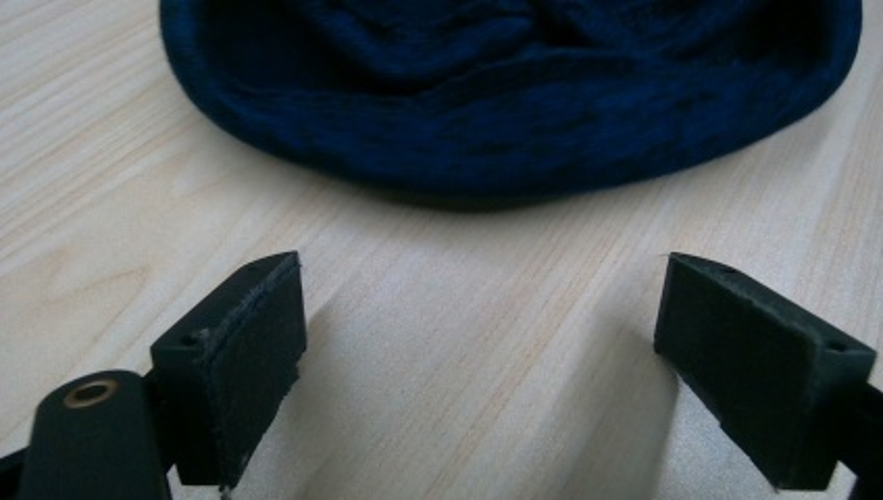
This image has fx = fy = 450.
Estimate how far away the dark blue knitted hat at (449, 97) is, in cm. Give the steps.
Real span ≈ 17.0 cm
Edge pixels: (190, 97), (827, 97)
Span in pixels = 827 − 190 = 637 px
Distance from the camera = focal length × real span / span in pixels = 450 × 17.0 / 637 = 12.0 cm
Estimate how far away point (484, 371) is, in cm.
10.1
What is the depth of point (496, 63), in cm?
12.4
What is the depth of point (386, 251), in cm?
11.5
